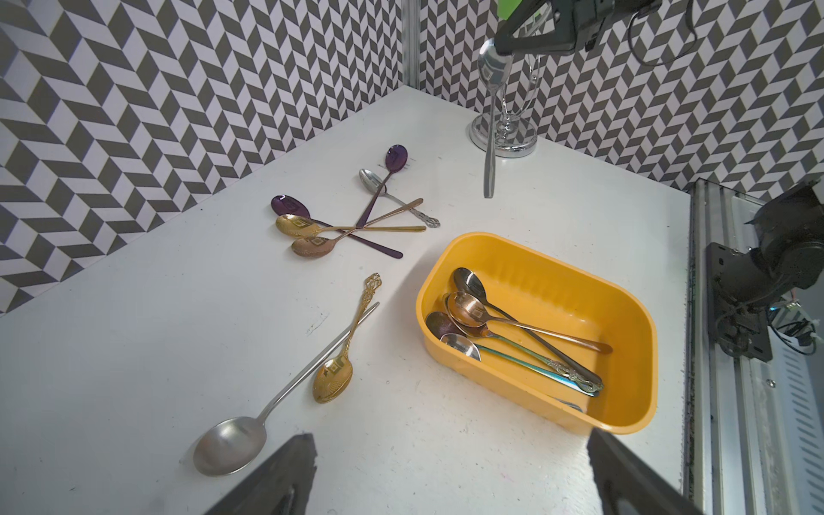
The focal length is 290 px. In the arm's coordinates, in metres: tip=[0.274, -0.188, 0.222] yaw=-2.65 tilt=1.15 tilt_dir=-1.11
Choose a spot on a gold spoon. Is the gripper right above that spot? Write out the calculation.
Gold spoon: at (332, 379)
Going straight down, the gripper lands at: (419, 490)
Error right in the picture ≈ -0.091 m
Error up in the picture ≈ 0.086 m
Picture right, in the arm's axes = (cos(yaw), sin(yaw)) = (cos(-2.65), sin(-2.65)) = (-0.882, -0.472)
Picture up, in the arm's axes = (-sin(yaw), cos(yaw)) = (0.472, -0.882)
Move = error right × picture right + error up × picture up = -0.091 × (-0.882, -0.472) + 0.086 × (0.472, -0.882) = (0.121, -0.033) m
Target = tip + move = (0.274, -0.188) + (0.121, -0.033) = (0.395, -0.221) m
Length of the move = √(0.121² + (-0.033)²) = 0.125 m
Lined up (within 0.02 m)? 0.125 ≥ 0.02, so no
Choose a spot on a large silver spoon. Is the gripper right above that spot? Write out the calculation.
Large silver spoon: at (231, 443)
Going straight down, the gripper lands at: (419, 490)
Error right in the picture ≈ -0.178 m
Error up in the picture ≈ 0.033 m
Picture right, in the arm's axes = (cos(yaw), sin(yaw)) = (cos(-2.65), sin(-2.65)) = (-0.882, -0.472)
Picture up, in the arm's axes = (-sin(yaw), cos(yaw)) = (0.472, -0.882)
Move = error right × picture right + error up × picture up = -0.178 × (-0.882, -0.472) + 0.033 × (0.472, -0.882) = (0.173, 0.055) m
Target = tip + move = (0.274, -0.188) + (0.173, 0.055) = (0.447, -0.133) m
Length of the move = √(0.173² + 0.055²) = 0.182 m
Lined up (within 0.02 m)? 0.182 ≥ 0.02, so no
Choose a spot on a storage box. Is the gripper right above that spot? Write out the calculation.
Storage box: at (558, 285)
Going straight down, the gripper lands at: (419, 490)
Error right in the picture ≈ 0.168 m
Error up in the picture ≈ 0.197 m
Picture right, in the arm's axes = (cos(yaw), sin(yaw)) = (cos(-2.65), sin(-2.65)) = (-0.882, -0.472)
Picture up, in the arm's axes = (-sin(yaw), cos(yaw)) = (0.472, -0.882)
Move = error right × picture right + error up × picture up = 0.168 × (-0.882, -0.472) + 0.197 × (0.472, -0.882) = (-0.055, -0.253) m
Target = tip + move = (0.274, -0.188) + (-0.055, -0.253) = (0.219, -0.441) m
Length of the move = √((-0.055)² + (-0.253)²) = 0.259 m
Lined up (within 0.02 m)? 0.259 ≥ 0.02, so no
